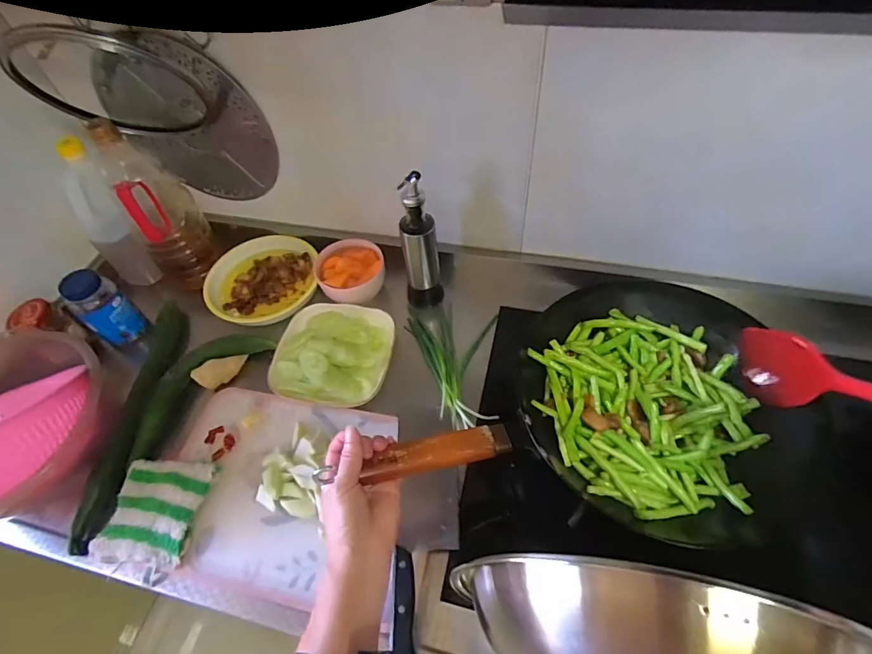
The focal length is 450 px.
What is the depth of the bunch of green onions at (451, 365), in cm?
68.8
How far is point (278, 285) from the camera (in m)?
0.768
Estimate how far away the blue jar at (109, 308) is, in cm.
71.7
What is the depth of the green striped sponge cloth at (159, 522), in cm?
56.7
